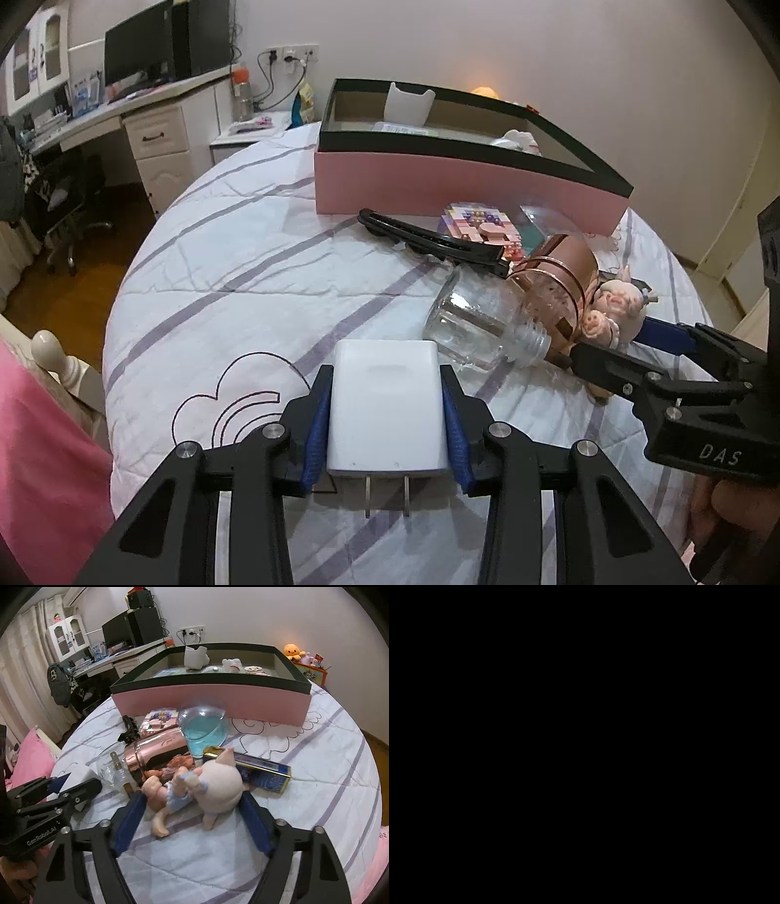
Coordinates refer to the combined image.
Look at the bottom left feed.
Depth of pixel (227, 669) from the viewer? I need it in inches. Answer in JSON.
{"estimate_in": 7.0}

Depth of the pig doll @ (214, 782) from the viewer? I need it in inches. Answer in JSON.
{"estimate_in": 3.6}

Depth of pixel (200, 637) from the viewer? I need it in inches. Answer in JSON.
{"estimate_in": 41.9}

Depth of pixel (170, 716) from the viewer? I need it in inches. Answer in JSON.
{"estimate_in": 6.7}

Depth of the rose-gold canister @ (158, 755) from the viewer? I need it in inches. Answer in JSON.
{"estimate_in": 4.4}

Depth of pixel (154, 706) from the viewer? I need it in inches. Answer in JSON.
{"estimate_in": 7.9}

